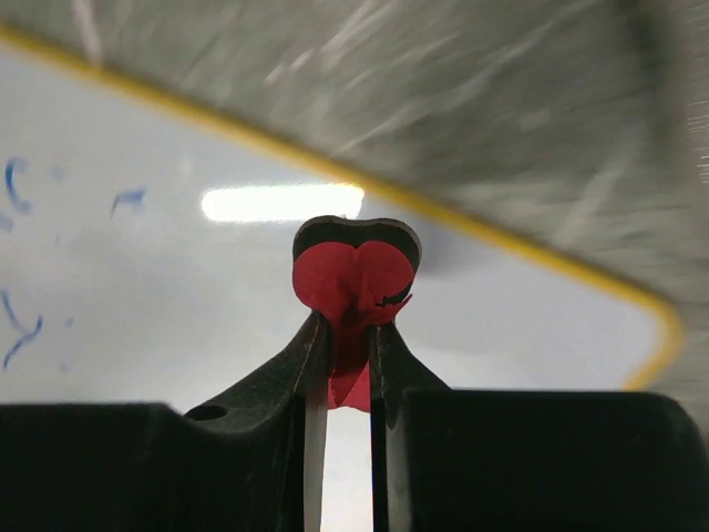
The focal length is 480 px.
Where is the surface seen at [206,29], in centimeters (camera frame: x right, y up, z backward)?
(-5.2, 8.3, -16.9)

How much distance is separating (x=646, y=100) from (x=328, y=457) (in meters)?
0.240

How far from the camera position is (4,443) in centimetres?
3.3

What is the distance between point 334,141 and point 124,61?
0.272ft

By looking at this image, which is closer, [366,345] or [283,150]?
[366,345]

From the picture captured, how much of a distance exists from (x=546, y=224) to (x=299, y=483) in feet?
0.467

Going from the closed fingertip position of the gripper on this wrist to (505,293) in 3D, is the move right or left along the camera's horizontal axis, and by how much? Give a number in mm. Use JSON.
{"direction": "right", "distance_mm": 64}

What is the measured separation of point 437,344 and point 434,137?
9.6 cm

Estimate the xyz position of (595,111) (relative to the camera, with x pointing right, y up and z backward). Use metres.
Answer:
(0.081, 0.052, -0.158)

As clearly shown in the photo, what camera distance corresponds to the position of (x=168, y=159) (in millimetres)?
198

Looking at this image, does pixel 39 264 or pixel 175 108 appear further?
pixel 39 264

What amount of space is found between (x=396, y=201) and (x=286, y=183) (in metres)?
0.044

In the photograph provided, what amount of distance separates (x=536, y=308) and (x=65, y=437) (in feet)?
0.640

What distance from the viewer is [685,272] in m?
0.183

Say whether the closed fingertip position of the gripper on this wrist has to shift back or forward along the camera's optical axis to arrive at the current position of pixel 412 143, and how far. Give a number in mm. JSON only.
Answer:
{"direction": "forward", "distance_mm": 27}

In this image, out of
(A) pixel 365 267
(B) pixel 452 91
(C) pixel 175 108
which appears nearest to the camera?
(A) pixel 365 267

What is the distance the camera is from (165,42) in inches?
6.84

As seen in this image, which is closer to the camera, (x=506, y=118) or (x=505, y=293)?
(x=506, y=118)

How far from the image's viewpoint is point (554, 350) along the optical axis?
8.35 inches

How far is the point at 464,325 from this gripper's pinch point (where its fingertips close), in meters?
0.081

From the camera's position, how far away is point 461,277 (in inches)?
7.88

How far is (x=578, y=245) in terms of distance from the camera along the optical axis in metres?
0.185

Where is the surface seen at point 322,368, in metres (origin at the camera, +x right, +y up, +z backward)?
(-0.007, -0.024, -0.111)

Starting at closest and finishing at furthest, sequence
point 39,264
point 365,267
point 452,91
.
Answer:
1. point 365,267
2. point 452,91
3. point 39,264

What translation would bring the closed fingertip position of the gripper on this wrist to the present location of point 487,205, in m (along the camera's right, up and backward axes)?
(0.051, 0.041, -0.033)

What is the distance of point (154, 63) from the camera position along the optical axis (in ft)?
0.587

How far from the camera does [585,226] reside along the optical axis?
0.180m
